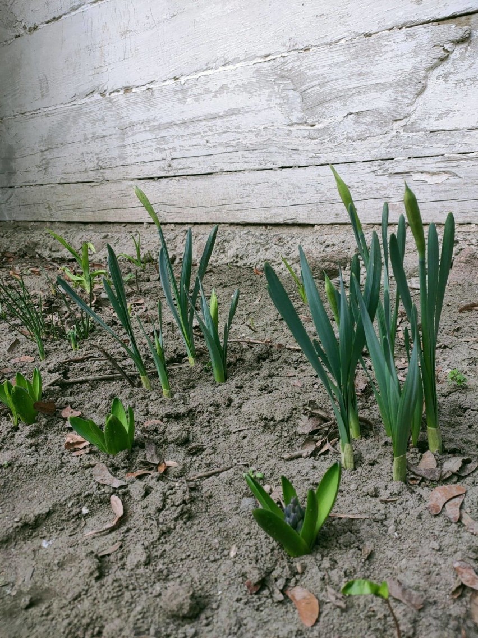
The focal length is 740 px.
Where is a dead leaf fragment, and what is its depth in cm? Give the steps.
Pixel: (116, 519)
Opposite edges: (92, 535), (120, 500)
Span in pixels = sqrt((120 - 92)^2 + (535 - 500)^2) = 45 px
True span ≈ 3.8 cm
Distance = focal length * true span / span in pixels = 740 * 3.8 / 45 = 62.5 cm
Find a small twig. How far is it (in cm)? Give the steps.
Pixel: (211, 473)
Opposite edges: (186, 479), (233, 465)
Span in pixels = sqrt((233 - 186)^2 + (479 - 465)^2) = 49 px
True span ≈ 4.3 cm
Distance = focal length * true span / span in pixels = 740 * 4.3 / 49 = 64.9 cm
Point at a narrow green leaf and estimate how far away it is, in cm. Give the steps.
Pixel: (281, 533)
Opposite edges: (253, 510), (309, 553)
Span in pixels = sqrt((309 - 253)^2 + (553 - 510)^2) = 71 px
True span ≈ 5.1 cm
Distance = focal length * true span / span in pixels = 740 * 5.1 / 71 = 53.2 cm
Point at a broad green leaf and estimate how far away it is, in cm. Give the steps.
Pixel: (327, 493)
Opposite edges: (315, 536), (336, 463)
Span in pixels = sqrt((336 - 315)^2 + (536 - 463)^2) = 76 px
True span ≈ 5.7 cm
Distance = focal length * true span / span in pixels = 740 * 5.7 / 76 = 55.5 cm
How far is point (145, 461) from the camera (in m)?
0.669
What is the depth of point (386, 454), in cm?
63.9
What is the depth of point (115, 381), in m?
0.820
